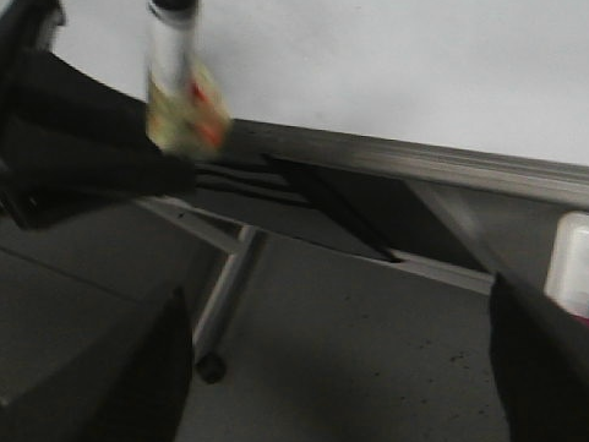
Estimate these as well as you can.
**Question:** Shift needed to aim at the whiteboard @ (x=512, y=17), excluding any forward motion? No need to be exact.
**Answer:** Slide 7 centimetres to the right and 4 centimetres up.

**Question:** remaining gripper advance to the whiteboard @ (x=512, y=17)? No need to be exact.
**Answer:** That'd be 15 centimetres.

